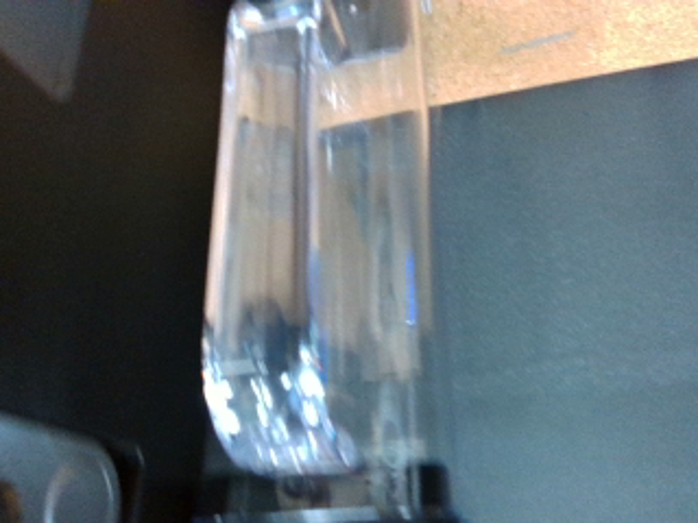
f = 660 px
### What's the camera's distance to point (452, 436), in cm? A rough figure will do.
about 38 centimetres

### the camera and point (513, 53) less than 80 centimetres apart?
yes

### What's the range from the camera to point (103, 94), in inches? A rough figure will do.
about 7 inches

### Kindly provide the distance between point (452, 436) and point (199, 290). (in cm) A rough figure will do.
about 22 centimetres

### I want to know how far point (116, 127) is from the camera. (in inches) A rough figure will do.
about 7 inches

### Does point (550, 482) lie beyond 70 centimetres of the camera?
no

